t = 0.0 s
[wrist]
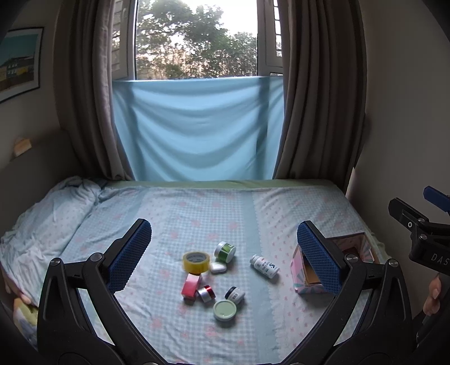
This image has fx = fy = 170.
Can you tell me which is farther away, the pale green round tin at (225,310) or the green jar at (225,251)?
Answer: The green jar
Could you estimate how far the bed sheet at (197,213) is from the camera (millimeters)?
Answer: 816 mm
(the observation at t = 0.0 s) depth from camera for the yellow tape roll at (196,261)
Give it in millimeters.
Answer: 528 mm
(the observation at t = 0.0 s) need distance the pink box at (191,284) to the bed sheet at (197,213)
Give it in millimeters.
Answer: 389 mm
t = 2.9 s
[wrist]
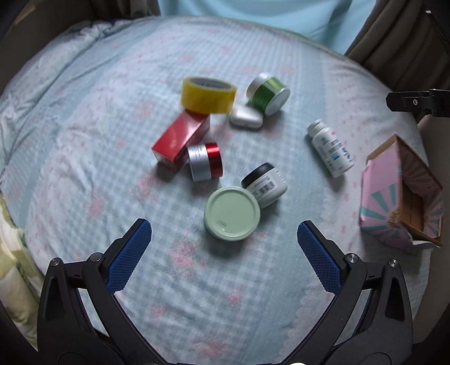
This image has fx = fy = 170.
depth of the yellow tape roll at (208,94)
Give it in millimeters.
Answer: 237 mm
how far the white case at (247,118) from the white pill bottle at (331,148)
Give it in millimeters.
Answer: 155 mm
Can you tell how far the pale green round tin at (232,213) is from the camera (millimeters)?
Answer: 206 mm
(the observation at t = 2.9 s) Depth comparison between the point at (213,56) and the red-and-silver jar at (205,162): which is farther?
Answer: The point at (213,56)
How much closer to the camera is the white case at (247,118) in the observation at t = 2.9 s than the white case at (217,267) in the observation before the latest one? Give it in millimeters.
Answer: 262 mm
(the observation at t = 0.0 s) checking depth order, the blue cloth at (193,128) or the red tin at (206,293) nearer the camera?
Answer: The red tin
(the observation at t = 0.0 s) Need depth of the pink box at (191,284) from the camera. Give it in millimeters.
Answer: 464 mm
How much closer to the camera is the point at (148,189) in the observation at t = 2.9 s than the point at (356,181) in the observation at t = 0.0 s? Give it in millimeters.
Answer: 715 mm
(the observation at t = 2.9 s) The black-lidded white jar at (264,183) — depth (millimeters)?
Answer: 211 mm
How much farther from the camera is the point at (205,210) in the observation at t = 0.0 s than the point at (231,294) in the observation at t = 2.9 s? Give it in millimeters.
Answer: 652 mm
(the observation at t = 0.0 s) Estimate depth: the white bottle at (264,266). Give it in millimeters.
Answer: 524 mm
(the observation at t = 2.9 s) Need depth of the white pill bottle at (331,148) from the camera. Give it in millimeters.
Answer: 251 mm
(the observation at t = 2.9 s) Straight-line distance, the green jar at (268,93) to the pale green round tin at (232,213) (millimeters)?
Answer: 204 mm
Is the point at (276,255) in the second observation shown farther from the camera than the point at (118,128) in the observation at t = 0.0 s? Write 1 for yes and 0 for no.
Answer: 0
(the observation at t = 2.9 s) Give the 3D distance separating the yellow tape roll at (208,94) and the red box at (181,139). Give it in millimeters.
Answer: 77 mm
